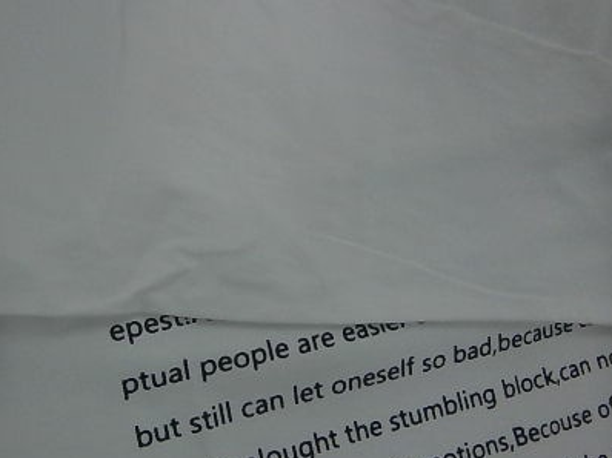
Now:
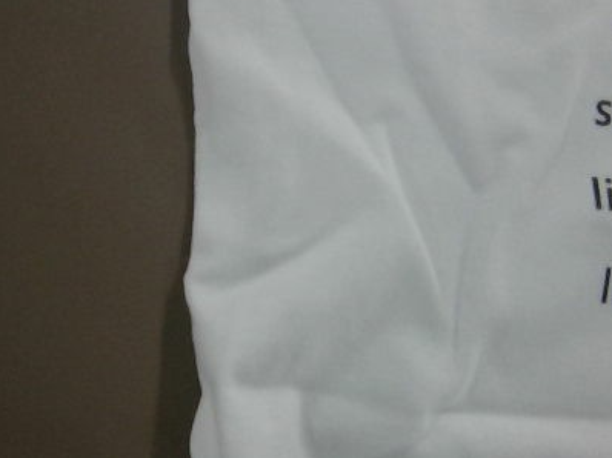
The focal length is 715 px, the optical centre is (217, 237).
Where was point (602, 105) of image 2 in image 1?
out of view
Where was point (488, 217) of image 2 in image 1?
out of view
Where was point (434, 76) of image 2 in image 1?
out of view
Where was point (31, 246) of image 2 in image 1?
out of view
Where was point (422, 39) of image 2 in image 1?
out of view
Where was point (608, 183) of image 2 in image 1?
out of view
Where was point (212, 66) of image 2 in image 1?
out of view
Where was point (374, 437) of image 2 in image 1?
out of view
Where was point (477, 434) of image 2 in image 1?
out of view
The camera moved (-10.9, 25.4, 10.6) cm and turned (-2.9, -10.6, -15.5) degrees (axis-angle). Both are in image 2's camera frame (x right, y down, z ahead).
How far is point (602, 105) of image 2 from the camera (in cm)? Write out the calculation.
In image 1: out of view, so can't triangulate
Estimated depth ≈ 17.9 cm
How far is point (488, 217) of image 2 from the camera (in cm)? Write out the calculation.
In image 1: out of view, so can't triangulate
Estimated depth ≈ 17.3 cm
